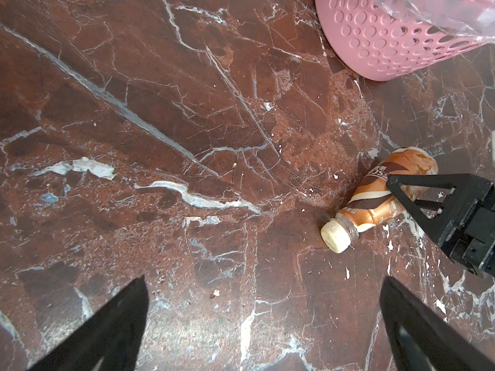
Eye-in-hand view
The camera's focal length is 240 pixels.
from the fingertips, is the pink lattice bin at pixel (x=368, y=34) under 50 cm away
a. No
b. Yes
b
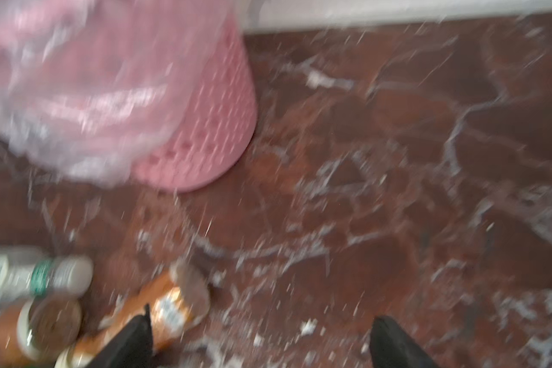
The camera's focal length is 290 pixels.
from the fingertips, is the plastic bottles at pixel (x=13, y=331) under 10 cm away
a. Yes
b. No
b
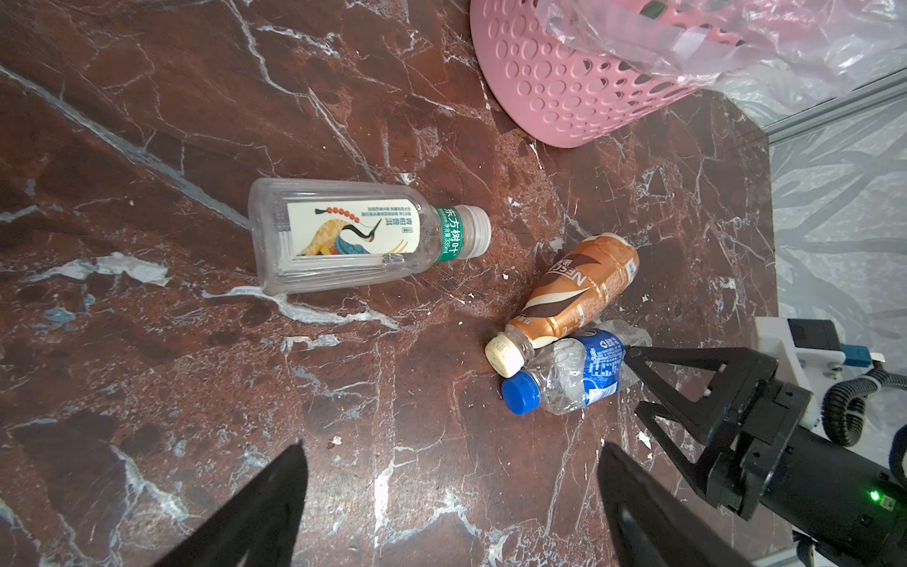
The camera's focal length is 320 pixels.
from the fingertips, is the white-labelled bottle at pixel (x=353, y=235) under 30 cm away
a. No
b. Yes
b
